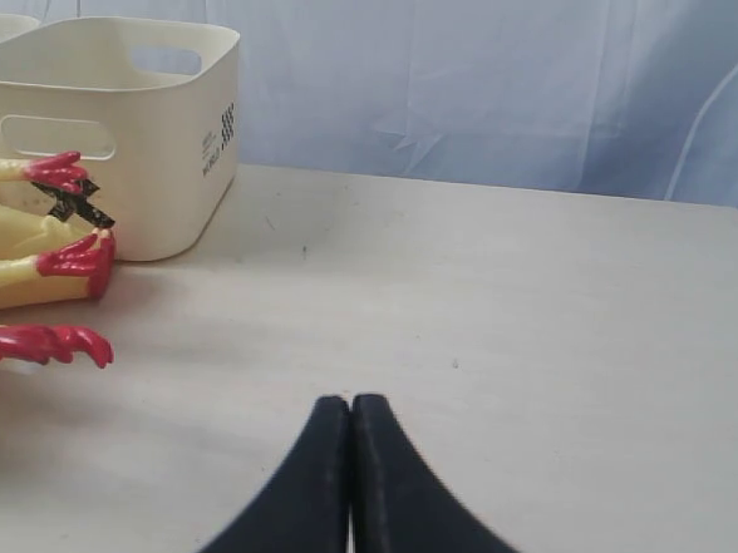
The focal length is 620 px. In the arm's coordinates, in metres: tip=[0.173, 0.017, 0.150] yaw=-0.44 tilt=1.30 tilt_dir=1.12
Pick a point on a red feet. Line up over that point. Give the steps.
Red feet: pixel (58, 341)
Spot straight below the gripper: below the image
Gap right in the image: about -0.129 m
Gap up in the image: about 0.140 m
Image right, in the arm's axes = (cos(yaw), sin(yaw)) = (cos(-0.44), sin(-0.44)) = (0.905, -0.426)
Image up, in the arm's axes = (-sin(yaw), cos(yaw)) = (0.426, 0.905)
Move = gap right * image right + gap up * image up = -0.129 * (0.905, -0.426) + 0.140 * (0.426, 0.905) = (-0.057, 0.182) m
Goal = tip + move = (0.173, 0.017) + (-0.057, 0.182) = (0.116, 0.199) m
Length of the move = sqrt((-0.057)^2 + 0.182^2) = 0.191 m
Already lined up (within 0.02 m)? 0.191 >= 0.02, so no
